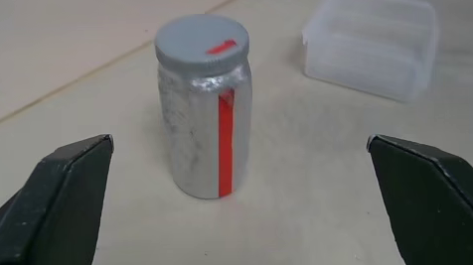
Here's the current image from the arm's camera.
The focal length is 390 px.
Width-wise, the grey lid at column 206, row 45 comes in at 5 cm.
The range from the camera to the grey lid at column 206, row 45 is 20 cm.
